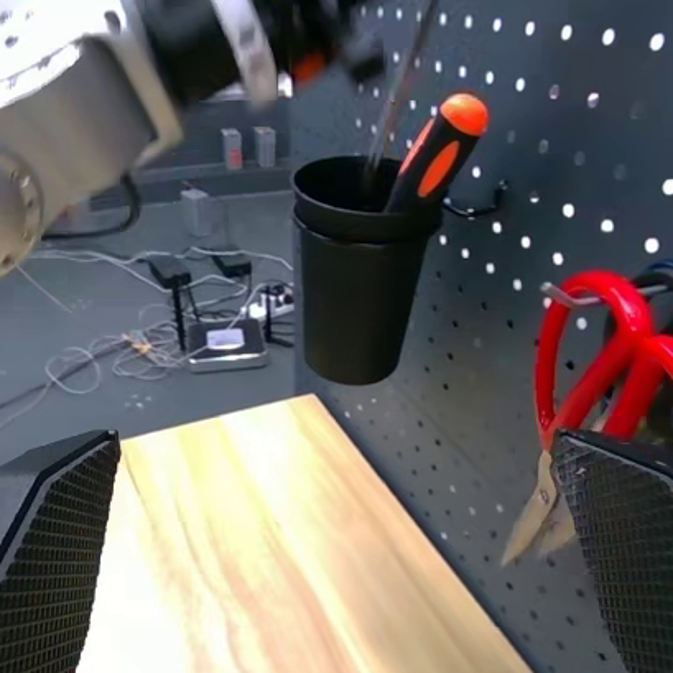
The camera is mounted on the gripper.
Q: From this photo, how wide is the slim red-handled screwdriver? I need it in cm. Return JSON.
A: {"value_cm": 2.3}
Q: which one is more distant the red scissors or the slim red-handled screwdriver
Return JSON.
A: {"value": "slim red-handled screwdriver"}
